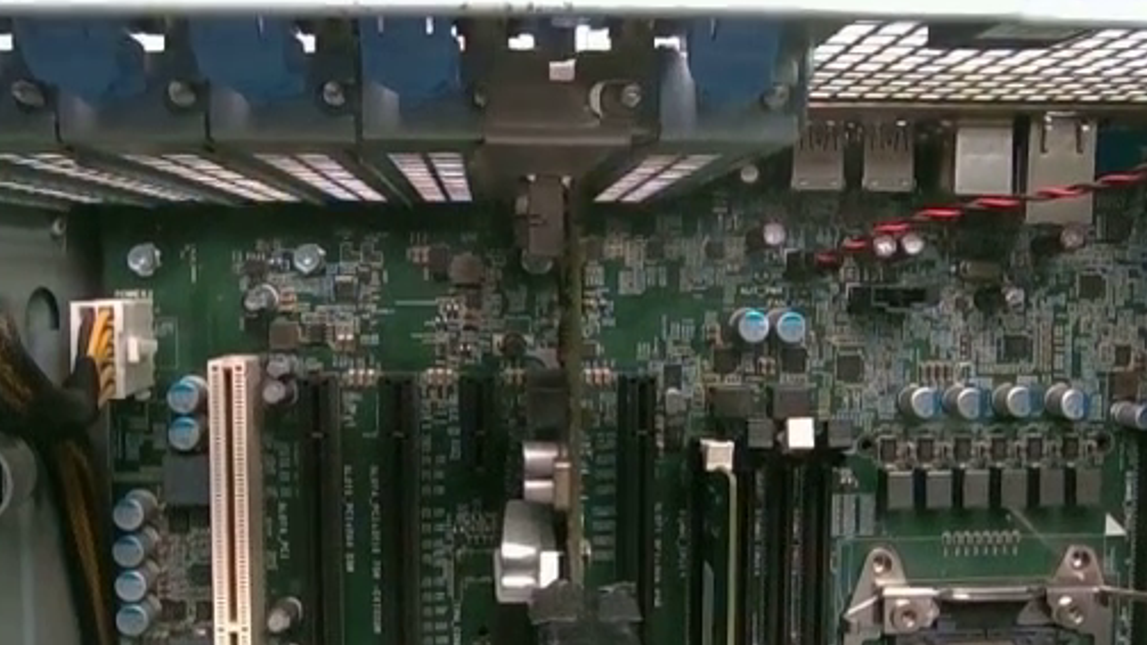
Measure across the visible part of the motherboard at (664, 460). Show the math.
Actual span ≈ 27.7 cm
Edges: (112, 447), (1144, 472)
Span in pixels = √((1144 - 112)² + (472 - 447)²) = 1032 px
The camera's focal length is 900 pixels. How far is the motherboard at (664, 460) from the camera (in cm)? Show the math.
Depth = focal length · actual span / span in pixels = 900 · 27.7 / 1032 = 24.2 cm
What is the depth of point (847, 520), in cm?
24.0
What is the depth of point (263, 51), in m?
0.108
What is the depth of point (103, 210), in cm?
22.7
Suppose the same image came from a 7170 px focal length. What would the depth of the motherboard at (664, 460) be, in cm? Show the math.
Depth = focal length · actual span / span in pixels = 7170 · 27.7 / 1032 = 192.5 cm
